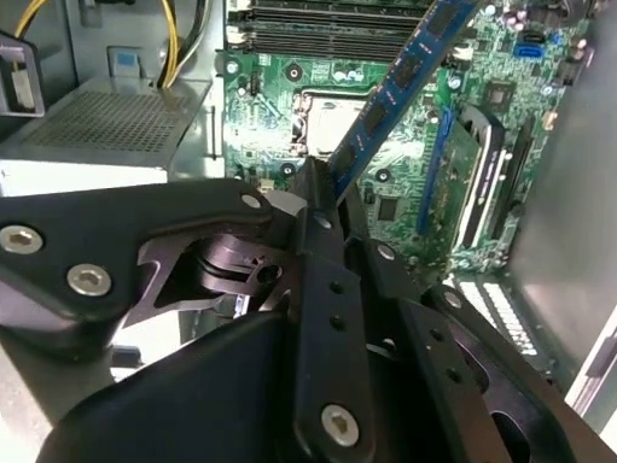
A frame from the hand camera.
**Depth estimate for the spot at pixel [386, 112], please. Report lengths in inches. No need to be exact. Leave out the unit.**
6

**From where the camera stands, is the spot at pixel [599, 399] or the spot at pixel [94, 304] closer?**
spot at pixel [94, 304]

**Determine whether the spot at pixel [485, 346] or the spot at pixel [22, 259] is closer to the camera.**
spot at pixel [22, 259]

